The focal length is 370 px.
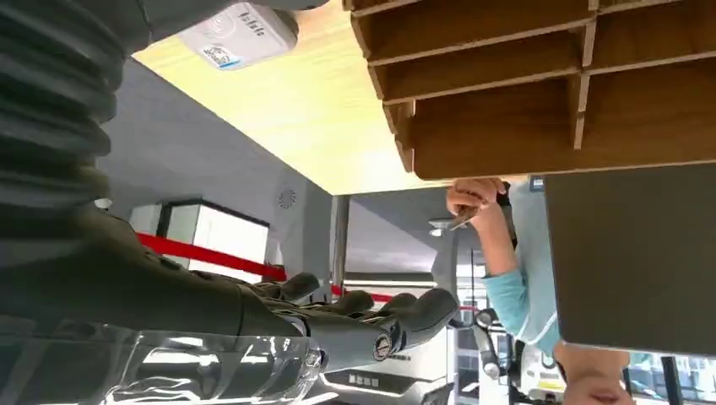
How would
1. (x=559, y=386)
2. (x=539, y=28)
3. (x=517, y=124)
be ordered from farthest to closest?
(x=559, y=386) → (x=517, y=124) → (x=539, y=28)

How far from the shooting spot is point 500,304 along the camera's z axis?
2.858 ft

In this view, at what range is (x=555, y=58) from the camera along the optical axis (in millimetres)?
176

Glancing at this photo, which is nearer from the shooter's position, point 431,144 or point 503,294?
point 431,144

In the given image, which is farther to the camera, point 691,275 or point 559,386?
point 559,386

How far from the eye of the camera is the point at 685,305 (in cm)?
24.6

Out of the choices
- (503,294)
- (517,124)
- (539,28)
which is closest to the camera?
(539,28)

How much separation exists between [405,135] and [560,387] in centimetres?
215.5

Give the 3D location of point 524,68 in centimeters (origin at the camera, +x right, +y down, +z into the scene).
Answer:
(8.3, -6.8, 18.0)

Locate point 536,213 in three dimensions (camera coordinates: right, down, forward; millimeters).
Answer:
(446, 20, 912)

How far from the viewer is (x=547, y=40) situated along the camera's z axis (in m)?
0.182

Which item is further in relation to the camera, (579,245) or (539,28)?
(579,245)

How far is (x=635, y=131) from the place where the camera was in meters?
0.198

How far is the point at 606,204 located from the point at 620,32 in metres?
0.161

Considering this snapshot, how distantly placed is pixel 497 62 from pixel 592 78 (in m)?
0.075

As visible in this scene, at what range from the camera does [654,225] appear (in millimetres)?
271

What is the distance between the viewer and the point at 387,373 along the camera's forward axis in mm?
6947

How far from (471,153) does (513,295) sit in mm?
745

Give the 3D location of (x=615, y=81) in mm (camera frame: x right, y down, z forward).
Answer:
(151, -73, 213)

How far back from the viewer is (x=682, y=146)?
7.37 inches

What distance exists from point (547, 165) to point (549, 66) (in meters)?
0.057

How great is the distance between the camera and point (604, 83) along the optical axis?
0.214 meters

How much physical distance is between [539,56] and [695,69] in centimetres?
9.8
